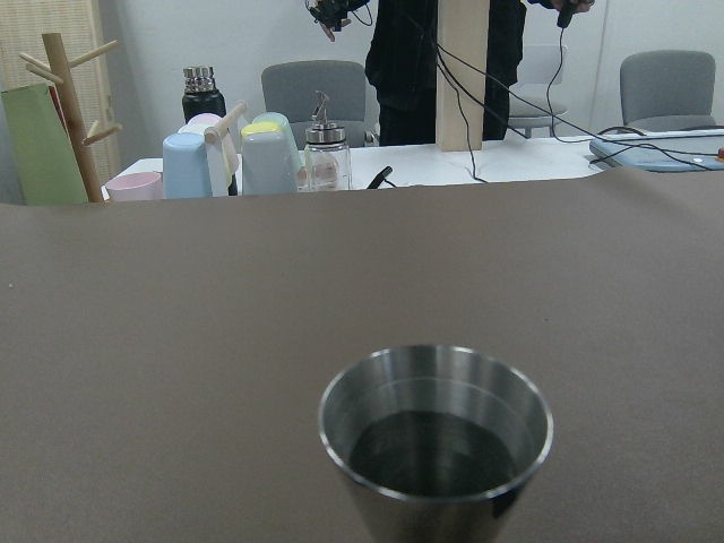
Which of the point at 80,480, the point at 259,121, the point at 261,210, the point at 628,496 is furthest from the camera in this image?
the point at 259,121

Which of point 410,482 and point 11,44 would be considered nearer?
point 410,482

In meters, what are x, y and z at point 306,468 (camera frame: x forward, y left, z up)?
(0.249, 0.027, -0.092)

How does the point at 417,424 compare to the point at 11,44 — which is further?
the point at 11,44

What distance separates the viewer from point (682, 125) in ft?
6.764

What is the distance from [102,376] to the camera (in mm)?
321

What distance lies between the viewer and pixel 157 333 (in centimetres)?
36.3

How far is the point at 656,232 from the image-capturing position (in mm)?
486

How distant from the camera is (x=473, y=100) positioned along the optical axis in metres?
1.170

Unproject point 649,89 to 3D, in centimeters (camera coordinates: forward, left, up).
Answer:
(201.4, -110.3, 70.9)

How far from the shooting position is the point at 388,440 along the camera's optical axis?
0.435ft

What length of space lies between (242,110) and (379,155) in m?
0.466

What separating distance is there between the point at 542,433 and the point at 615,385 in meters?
0.217

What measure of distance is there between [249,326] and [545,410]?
28.3 cm

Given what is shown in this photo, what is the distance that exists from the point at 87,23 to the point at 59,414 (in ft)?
7.155

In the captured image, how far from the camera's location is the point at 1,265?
479 mm

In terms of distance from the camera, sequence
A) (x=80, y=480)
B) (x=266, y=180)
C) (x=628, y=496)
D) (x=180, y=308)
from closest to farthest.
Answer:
1. (x=628, y=496)
2. (x=80, y=480)
3. (x=180, y=308)
4. (x=266, y=180)

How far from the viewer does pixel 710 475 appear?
234 millimetres

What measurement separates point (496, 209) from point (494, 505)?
0.490 meters

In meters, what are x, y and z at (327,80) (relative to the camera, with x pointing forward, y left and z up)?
(2.184, 0.146, 0.804)

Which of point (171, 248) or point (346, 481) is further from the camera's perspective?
point (171, 248)

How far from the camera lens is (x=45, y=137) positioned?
2.083 ft

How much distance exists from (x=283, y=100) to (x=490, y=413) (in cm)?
224.7
